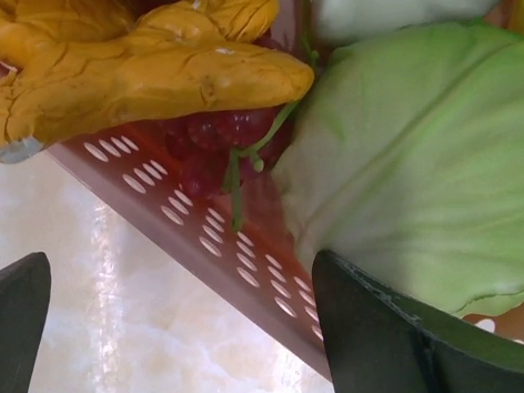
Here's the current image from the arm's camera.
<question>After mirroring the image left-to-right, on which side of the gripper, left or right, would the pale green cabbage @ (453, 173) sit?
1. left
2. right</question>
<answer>1.</answer>
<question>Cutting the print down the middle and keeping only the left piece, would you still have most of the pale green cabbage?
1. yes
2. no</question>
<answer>2.</answer>
